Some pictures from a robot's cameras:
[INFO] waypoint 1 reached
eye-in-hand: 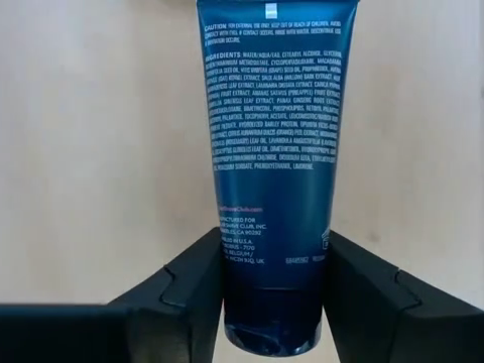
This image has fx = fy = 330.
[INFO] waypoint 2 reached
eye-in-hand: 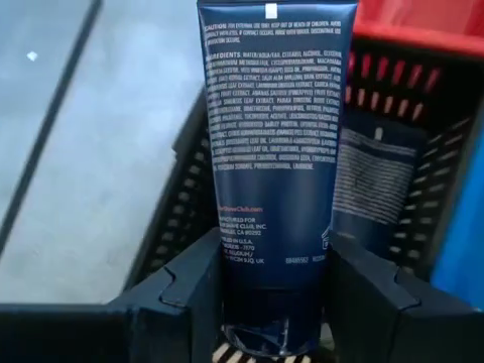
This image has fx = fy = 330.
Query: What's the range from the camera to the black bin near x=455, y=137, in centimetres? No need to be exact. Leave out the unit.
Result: 13
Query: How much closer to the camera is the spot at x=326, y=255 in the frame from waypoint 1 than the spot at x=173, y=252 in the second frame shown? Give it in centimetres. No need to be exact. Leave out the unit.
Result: 7
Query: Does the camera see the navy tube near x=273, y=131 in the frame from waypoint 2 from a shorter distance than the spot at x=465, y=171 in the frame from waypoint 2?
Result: Yes
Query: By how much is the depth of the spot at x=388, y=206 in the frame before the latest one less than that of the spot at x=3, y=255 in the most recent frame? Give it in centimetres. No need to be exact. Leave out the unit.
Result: 120
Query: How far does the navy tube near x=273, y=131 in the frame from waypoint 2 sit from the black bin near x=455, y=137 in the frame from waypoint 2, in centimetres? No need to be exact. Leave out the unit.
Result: 9
